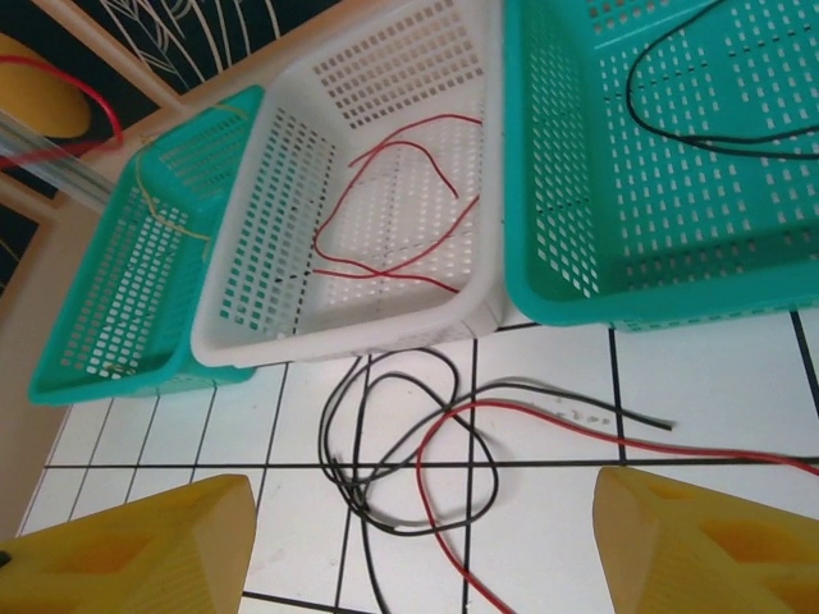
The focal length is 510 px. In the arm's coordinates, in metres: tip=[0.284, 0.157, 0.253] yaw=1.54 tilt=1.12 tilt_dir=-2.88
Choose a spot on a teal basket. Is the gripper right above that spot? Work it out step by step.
Teal basket: at (637, 230)
Spot straight below the gripper: (652, 589)
Offset right in the image ≈ 0.048 m (measured parallel to the ground, though from here the point appears left of the landing spot)
Offset up in the image ≈ 0.221 m
Image right, in the arm's axes = (cos(yaw), sin(yaw)) = (cos(1.54), sin(1.54)) = (0.031, 1.000)
Image up, in the arm's axes = (-sin(yaw), cos(yaw)) = (-1.000, 0.031)
Move = offset right × image right + offset up × image up = 0.048 × (0.031, 1.000) + 0.221 × (-1.000, 0.031) = (-0.220, 0.055) m
New position = tip + move = (0.284, 0.157) + (-0.220, 0.055) = (0.064, 0.212) m
Length of the move = √((-0.220)² + 0.055²) = 0.227 m
Lined up (within 0.02 m)? 0.227 ≥ 0.02, so no
